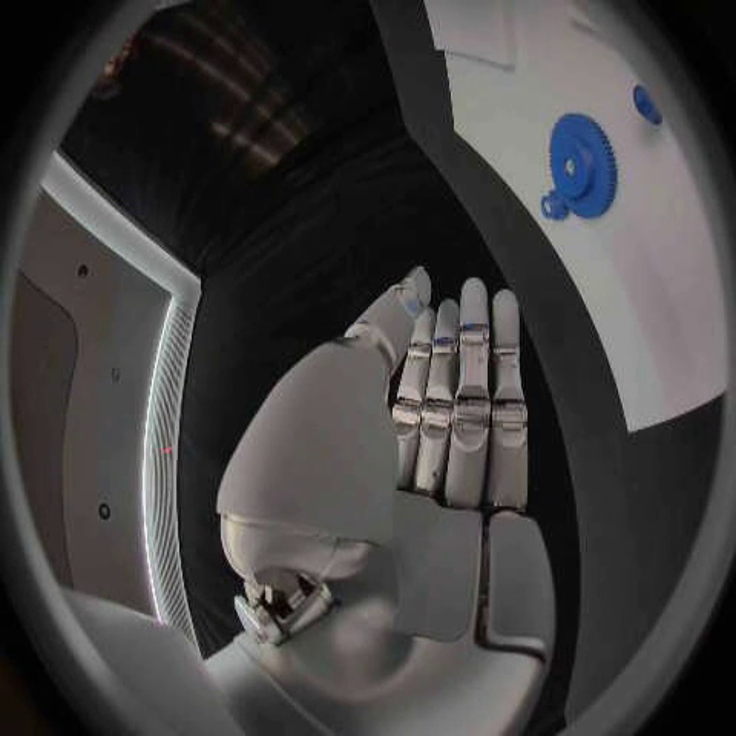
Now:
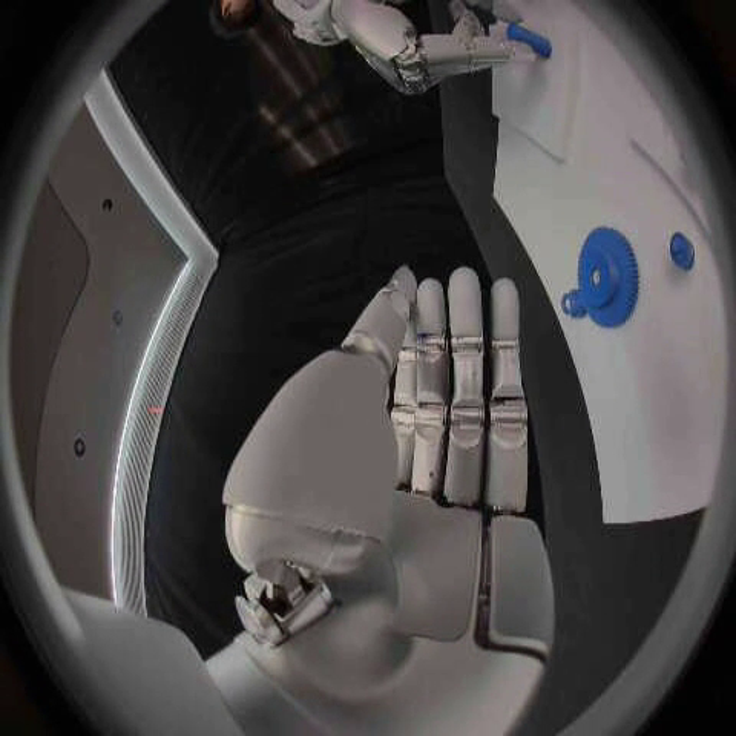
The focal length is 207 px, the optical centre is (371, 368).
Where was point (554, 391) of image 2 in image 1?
[552, 309]
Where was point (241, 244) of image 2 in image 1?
[221, 263]
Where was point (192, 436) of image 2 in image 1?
[209, 462]
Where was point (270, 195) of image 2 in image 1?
[239, 206]
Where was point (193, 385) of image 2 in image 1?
[202, 414]
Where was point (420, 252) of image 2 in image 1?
[400, 216]
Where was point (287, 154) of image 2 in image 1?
[247, 160]
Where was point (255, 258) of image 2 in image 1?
[237, 272]
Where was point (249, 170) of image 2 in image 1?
[213, 189]
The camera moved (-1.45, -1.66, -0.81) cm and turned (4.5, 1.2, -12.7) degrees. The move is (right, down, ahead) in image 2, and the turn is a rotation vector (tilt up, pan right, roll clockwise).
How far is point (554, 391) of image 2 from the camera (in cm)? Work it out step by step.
Match in image 1: (552, 309)
Lens distortion: too large to triangulate
Depth by eye ~ 20.0 cm
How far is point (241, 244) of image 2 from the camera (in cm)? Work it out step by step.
Match in image 1: (221, 263)
Lens distortion: too large to triangulate
Depth by eye ~ 124.8 cm
